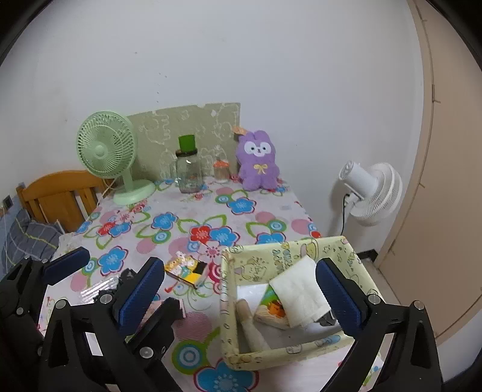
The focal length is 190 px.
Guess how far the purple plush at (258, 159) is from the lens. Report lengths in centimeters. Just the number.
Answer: 58.8
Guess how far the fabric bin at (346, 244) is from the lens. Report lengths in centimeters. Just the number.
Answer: 24.9
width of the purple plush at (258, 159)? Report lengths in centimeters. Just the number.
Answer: 12.1
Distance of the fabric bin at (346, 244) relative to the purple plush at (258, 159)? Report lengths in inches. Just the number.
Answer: 16.2
